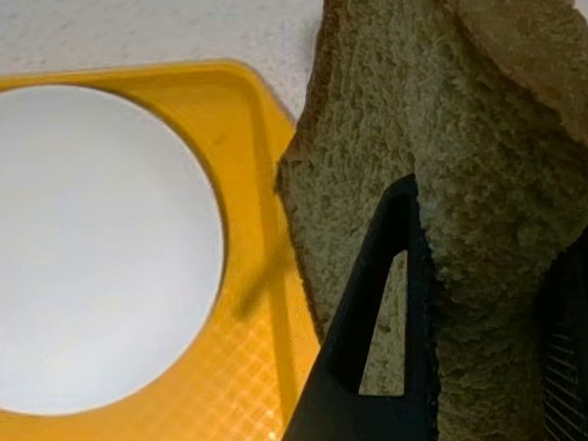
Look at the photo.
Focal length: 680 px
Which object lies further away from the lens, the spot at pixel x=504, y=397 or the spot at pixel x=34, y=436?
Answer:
The spot at pixel x=34, y=436, I'd say.
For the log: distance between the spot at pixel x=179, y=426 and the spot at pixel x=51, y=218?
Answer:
They're about 6.1 inches apart.
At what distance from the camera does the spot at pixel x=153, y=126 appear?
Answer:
Looks like 17.6 inches.
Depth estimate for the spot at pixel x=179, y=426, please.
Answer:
Depth: 17.8 inches.
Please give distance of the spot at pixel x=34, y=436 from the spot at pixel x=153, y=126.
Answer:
8.2 inches or so.
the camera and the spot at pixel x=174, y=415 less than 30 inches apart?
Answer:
yes
